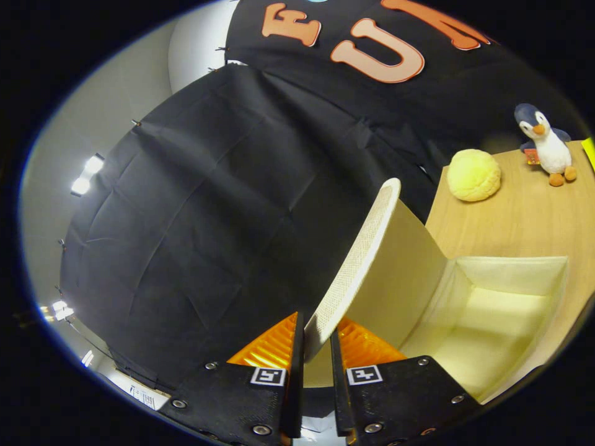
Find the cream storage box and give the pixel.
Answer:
(506,310)

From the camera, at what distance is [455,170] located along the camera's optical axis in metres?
0.413

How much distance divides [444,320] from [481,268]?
114 millimetres

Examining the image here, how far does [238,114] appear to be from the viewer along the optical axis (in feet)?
2.586

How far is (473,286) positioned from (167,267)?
3.073 ft

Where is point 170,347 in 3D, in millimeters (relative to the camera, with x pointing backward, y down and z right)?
(-609, 625, -596)

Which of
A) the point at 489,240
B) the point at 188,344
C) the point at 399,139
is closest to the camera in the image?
the point at 489,240

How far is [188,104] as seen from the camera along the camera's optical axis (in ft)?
2.351

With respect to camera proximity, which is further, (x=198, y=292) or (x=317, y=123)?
(x=317, y=123)

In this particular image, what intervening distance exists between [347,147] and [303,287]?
754 mm

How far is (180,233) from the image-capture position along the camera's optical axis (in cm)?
69.6

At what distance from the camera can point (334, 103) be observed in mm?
844

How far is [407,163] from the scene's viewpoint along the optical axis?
2.875 ft

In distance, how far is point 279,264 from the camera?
793 millimetres

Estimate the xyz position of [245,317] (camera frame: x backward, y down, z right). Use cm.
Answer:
(-73.4, 44.1, -22.2)

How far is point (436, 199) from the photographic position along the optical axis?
57.2cm

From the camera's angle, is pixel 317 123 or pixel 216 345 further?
pixel 317 123

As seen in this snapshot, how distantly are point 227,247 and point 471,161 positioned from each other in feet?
2.841
